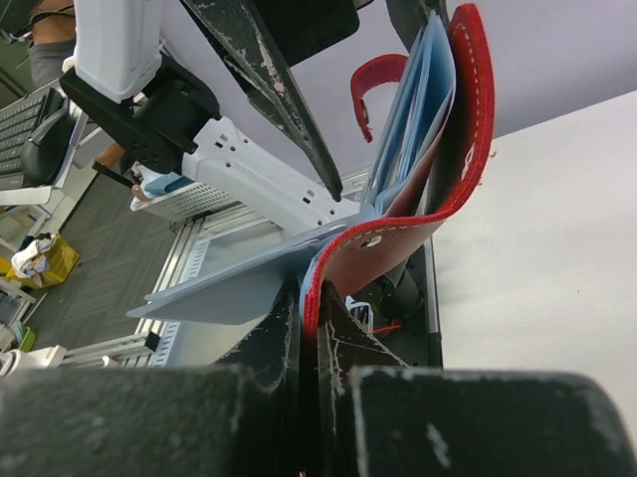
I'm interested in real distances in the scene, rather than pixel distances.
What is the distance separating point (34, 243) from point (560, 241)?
3462 millimetres

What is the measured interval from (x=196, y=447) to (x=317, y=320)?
0.075 m

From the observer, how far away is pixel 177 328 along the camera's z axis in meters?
0.771

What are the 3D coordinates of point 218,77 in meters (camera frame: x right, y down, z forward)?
(-0.165, -0.266, 0.707)

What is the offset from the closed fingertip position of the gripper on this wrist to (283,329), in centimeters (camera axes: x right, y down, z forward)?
(-0.5, 0.4, -5.1)

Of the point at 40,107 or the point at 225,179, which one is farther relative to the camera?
the point at 40,107

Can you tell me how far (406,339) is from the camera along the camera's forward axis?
1.695 ft

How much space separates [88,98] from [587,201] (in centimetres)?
55.3

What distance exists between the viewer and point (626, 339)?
1.323ft

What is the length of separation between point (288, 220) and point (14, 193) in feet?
1.325

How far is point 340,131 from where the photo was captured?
748 millimetres

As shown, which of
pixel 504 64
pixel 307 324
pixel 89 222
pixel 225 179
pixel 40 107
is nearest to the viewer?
pixel 307 324

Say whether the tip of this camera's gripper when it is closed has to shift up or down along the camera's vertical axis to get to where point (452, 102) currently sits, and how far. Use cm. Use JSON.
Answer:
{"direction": "up", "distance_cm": 6.1}

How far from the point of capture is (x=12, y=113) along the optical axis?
660 mm

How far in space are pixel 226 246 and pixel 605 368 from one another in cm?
65.5

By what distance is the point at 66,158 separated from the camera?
51.1cm

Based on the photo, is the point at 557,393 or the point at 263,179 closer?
the point at 557,393

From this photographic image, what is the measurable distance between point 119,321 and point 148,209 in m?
1.732

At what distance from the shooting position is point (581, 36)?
1.901 ft

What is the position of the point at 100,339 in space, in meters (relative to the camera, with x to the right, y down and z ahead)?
(-1.245, 0.576, 2.428)

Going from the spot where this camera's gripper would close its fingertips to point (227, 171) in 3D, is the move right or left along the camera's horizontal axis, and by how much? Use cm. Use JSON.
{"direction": "left", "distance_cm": 8.7}

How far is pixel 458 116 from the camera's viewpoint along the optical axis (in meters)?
0.139

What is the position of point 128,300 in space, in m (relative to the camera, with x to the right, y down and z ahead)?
(-1.124, 0.369, 2.533)

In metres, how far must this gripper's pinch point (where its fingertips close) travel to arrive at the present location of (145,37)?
0.305

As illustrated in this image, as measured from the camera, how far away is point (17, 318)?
9.972 ft

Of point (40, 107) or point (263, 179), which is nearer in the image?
point (263, 179)

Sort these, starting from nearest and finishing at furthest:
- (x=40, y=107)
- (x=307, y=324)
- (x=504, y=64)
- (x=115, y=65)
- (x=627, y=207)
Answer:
(x=307, y=324), (x=115, y=65), (x=627, y=207), (x=40, y=107), (x=504, y=64)
